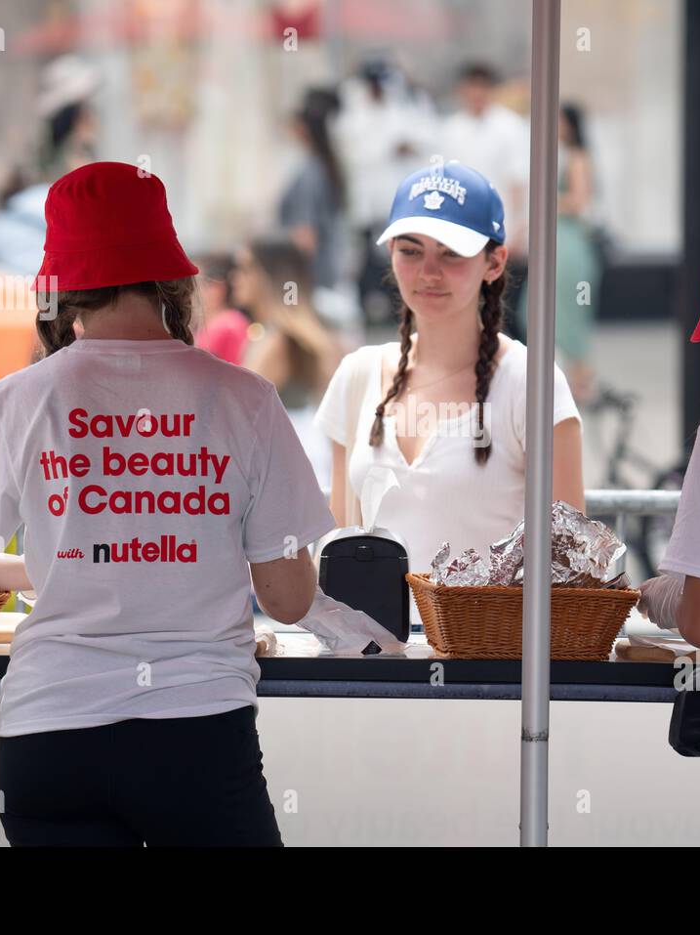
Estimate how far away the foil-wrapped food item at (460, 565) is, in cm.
316.6
